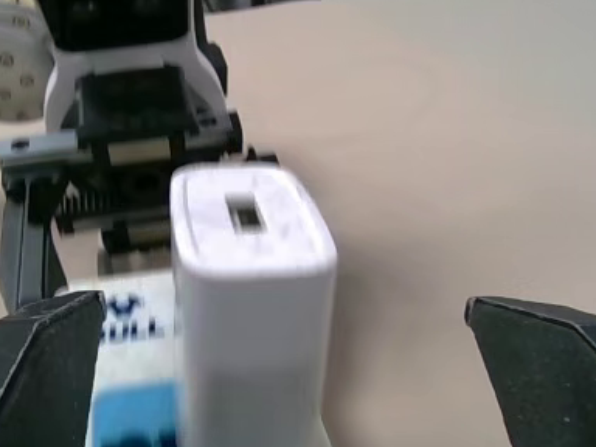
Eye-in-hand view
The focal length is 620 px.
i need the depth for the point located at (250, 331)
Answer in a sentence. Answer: The estimated depth of the point located at (250, 331) from the camera is 95 mm.
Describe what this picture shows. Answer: A close, slightly blurry view shows a plain beige surface with several things crowded together on the left, including a white block-like object and what looks like a black and white robot arm or gripper. A white and blue package with dark lettering is partly visible too. Dark gripper fingers poke in from the left and right edges.
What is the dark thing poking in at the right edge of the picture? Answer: A black gripper finger
